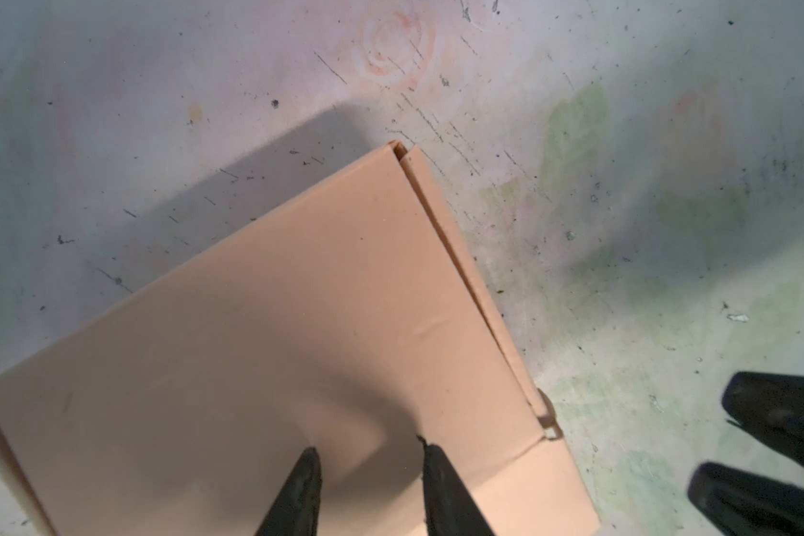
For pointing at the lid at pixel column 272, row 334, the required shift in the wrist image is up.
The range from the camera to the lid at pixel column 272, row 334 is 9.5 centimeters.
With the gripper as reference, the lid at pixel column 272, row 334 sits to the left.
